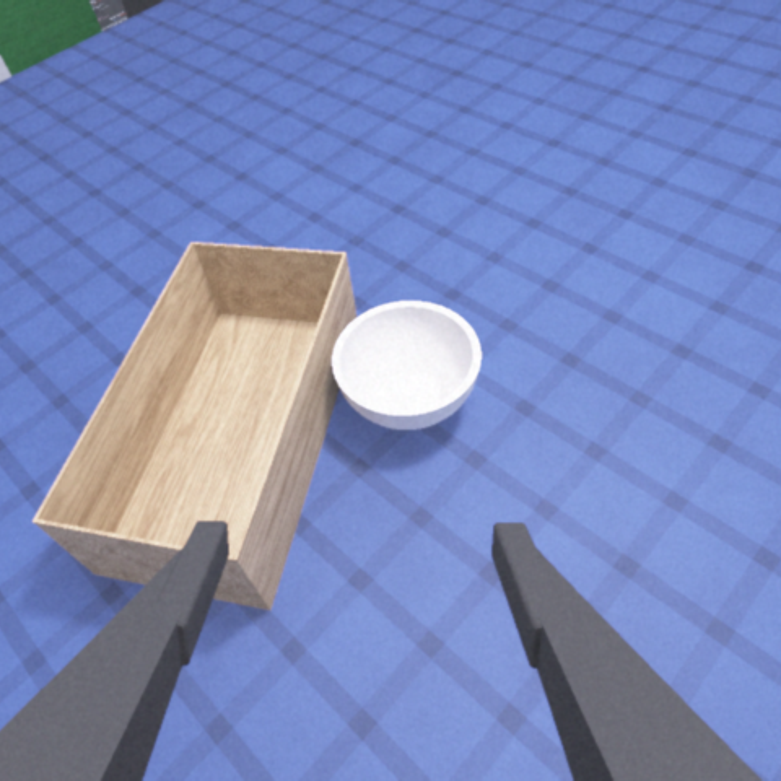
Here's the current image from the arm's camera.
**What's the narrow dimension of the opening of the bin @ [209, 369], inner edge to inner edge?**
11.5 cm

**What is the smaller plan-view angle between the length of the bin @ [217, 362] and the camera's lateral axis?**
78 degrees

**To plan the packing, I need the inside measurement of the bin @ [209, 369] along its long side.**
22.4 cm

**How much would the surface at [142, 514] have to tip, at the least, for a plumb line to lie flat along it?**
90 degrees

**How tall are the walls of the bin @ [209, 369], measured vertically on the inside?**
7.4 cm

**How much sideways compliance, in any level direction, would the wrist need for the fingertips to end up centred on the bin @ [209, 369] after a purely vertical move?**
21.4 cm

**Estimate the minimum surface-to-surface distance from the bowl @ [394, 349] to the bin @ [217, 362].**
0.5 cm

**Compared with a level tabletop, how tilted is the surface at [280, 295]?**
90 degrees

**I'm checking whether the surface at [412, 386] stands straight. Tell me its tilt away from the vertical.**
90 degrees

